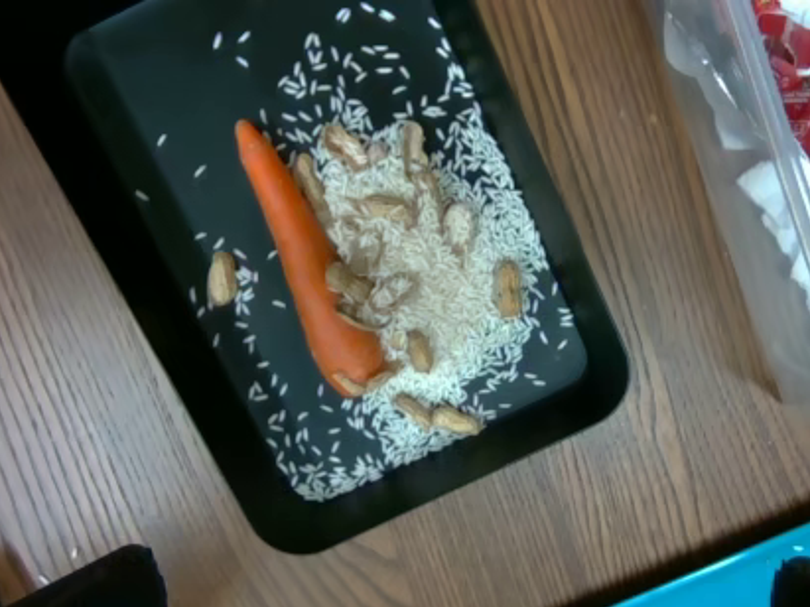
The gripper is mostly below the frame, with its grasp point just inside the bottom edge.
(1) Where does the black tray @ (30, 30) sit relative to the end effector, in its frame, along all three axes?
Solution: left: 7.8 in, up: 3.1 in and forward: 9.9 in
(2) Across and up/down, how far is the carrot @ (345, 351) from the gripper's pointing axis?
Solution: left: 2.3 in and down: 2.3 in
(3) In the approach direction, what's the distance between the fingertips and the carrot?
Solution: 8.0 in
